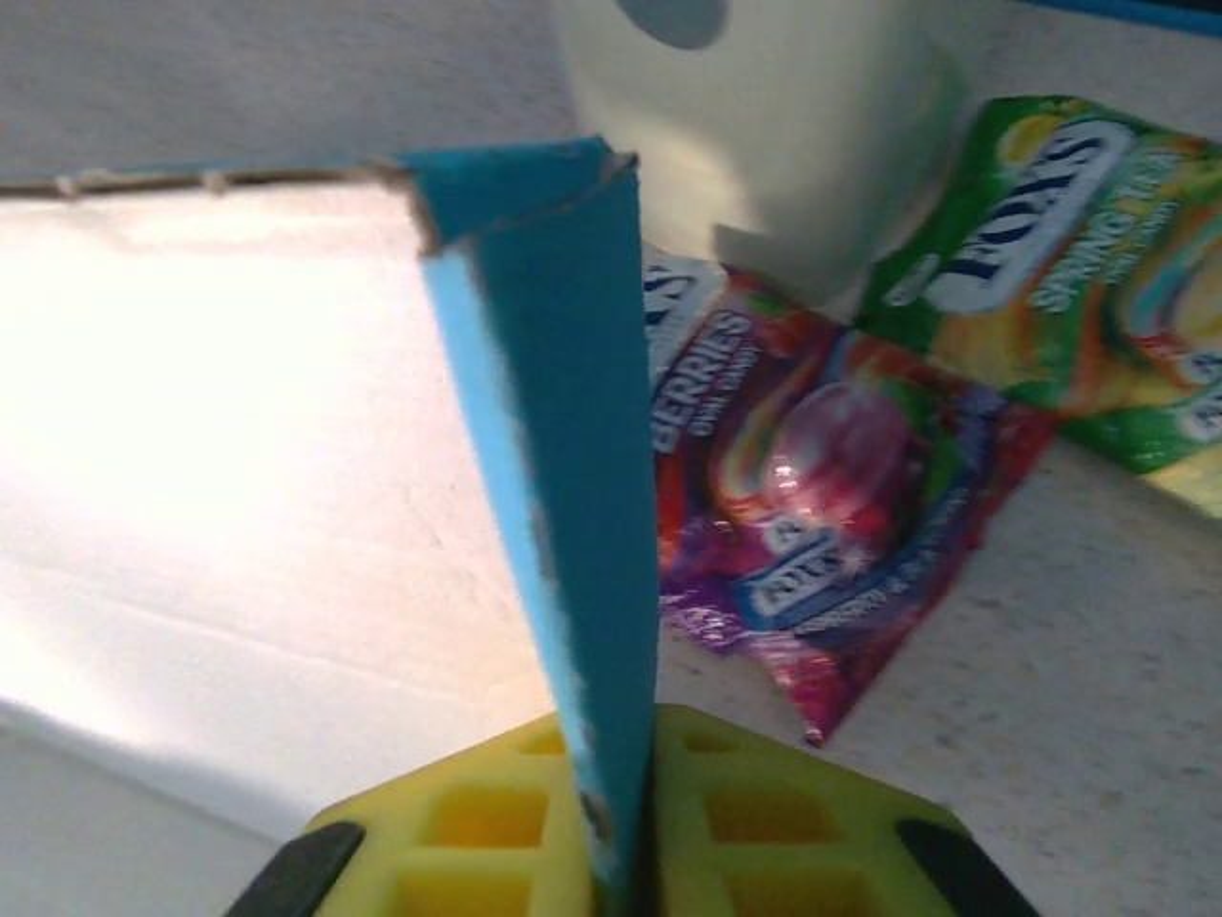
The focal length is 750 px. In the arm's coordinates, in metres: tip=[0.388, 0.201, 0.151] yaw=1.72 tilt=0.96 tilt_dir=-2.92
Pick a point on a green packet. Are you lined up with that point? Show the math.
Green packet: at (1058, 281)
Where the gripper would land, going straight down: (678, 813)
Gap right in the picture ≈ 0.134 m
Gap up in the picture ≈ 0.155 m
Picture right, in the arm's axes = (cos(yaw), sin(yaw)) = (cos(1.72), sin(1.72)) = (-0.149, 0.989)
Picture up, in the arm's axes = (-sin(yaw), cos(yaw)) = (-0.989, -0.149)
Move = gap right × picture right + gap up × picture up = 0.134 × (-0.149, 0.989) + 0.155 × (-0.989, -0.149) = (-0.173, 0.109) m
New position = tip + move = (0.388, 0.201) + (-0.173, 0.109) = (0.215, 0.310) m
Length of the move = √((-0.173)² + 0.109²) = 0.204 m
Lined up (within 0.02 m)? 0.204 ≥ 0.02, so no
